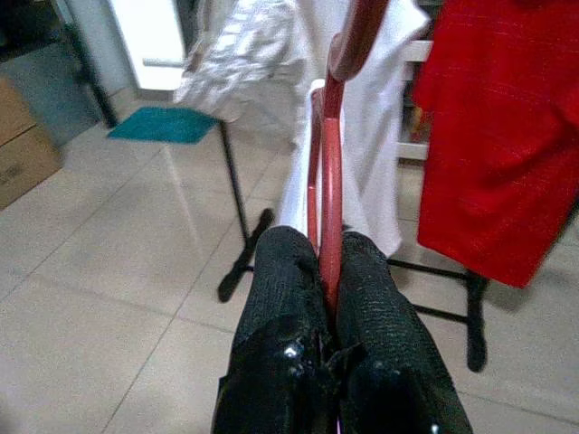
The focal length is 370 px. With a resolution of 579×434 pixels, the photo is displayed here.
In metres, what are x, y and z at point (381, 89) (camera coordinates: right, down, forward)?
(0.146, -0.199, 0.572)

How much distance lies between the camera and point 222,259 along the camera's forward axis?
43.39 inches

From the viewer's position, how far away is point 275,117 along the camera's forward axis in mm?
701

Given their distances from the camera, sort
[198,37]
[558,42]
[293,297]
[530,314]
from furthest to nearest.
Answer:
[530,314]
[198,37]
[558,42]
[293,297]

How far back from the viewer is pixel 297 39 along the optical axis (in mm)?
557

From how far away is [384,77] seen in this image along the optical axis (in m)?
0.555

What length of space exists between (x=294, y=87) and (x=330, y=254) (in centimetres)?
57.8

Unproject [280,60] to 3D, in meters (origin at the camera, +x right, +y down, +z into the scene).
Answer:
(-0.013, -0.247, 0.579)

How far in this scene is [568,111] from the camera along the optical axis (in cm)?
50.8

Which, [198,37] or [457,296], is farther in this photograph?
[457,296]

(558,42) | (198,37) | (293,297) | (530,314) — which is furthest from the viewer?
(530,314)

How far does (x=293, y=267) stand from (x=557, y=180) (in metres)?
0.696

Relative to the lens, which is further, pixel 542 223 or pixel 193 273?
pixel 193 273

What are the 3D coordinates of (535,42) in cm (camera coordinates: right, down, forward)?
(37.3, -26.1, 54.6)

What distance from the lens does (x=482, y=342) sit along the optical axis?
84.3 cm

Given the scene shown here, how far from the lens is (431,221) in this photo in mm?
839

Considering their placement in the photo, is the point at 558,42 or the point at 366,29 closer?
the point at 366,29

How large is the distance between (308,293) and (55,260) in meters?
1.326

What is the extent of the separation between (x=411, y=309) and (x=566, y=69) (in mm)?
626

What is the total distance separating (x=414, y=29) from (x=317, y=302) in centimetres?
53.7

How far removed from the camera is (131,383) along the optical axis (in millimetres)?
860

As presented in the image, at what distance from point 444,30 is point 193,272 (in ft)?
2.852

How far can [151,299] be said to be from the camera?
1.015m
